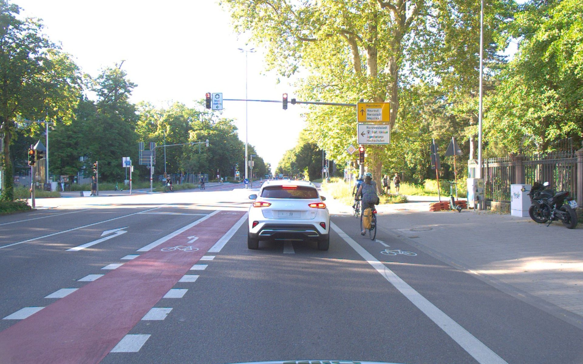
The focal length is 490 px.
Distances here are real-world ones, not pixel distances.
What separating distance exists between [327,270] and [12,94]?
20.9 m

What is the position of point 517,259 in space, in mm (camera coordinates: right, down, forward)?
(4224, 1467, 9357)

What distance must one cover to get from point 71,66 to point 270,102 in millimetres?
10394

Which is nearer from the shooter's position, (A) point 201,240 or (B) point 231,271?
(B) point 231,271

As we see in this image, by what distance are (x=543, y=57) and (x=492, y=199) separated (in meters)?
8.12

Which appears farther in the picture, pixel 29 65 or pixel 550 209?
pixel 29 65

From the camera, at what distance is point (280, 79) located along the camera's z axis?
28.8 meters

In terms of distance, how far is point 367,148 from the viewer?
93.1ft

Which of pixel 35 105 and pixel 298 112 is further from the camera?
pixel 298 112

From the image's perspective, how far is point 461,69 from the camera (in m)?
27.8

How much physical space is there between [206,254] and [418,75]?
66.1 ft

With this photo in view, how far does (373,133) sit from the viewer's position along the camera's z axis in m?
26.5

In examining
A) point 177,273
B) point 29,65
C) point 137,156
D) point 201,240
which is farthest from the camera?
point 137,156

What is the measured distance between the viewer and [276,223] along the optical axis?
10252mm

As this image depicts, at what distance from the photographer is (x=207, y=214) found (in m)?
20.5

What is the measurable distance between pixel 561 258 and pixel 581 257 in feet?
1.20

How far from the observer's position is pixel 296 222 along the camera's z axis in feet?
33.5

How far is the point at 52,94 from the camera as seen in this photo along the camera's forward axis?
23.1 metres

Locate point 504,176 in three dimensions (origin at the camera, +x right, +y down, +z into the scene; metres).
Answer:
(8.07, -0.10, 19.00)

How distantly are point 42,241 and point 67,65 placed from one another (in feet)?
50.9

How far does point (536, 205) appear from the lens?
563 inches

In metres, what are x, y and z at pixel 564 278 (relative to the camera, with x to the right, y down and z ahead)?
(4.23, 1.50, 7.72)

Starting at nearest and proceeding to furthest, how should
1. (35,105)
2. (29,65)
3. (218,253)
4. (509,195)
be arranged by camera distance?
(218,253) → (509,195) → (35,105) → (29,65)
